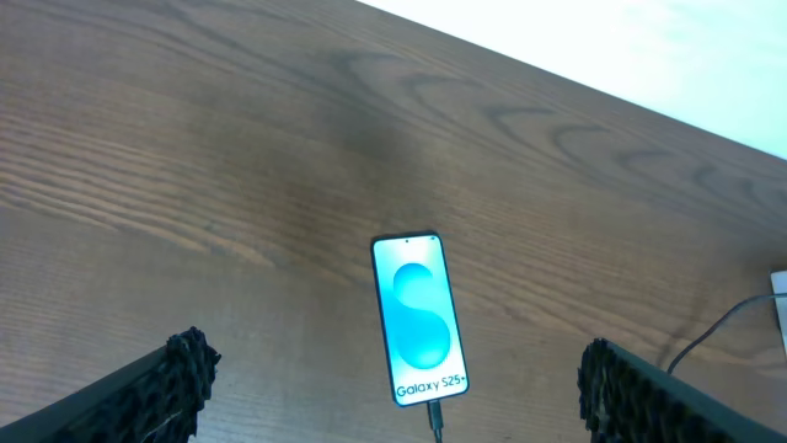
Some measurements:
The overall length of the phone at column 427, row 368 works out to 158 mm.
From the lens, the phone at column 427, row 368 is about 375 mm away.
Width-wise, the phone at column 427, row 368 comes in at 74 mm.
